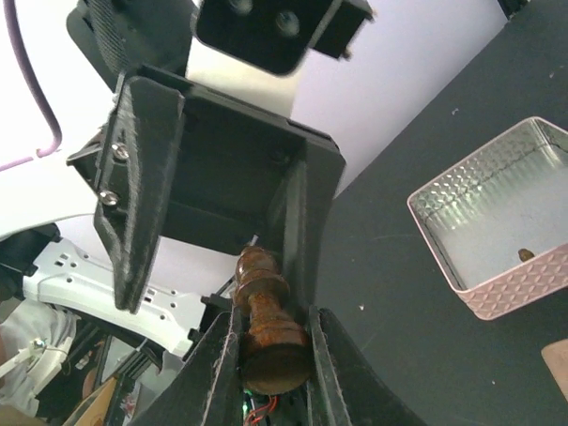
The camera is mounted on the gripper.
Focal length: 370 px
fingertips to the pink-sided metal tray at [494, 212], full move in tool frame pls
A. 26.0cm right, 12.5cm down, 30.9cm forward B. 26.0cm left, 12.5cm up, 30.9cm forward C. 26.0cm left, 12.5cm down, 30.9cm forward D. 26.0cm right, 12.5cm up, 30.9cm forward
A. 26.0cm right, 12.5cm down, 30.9cm forward
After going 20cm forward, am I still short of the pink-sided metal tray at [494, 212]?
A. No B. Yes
B. Yes
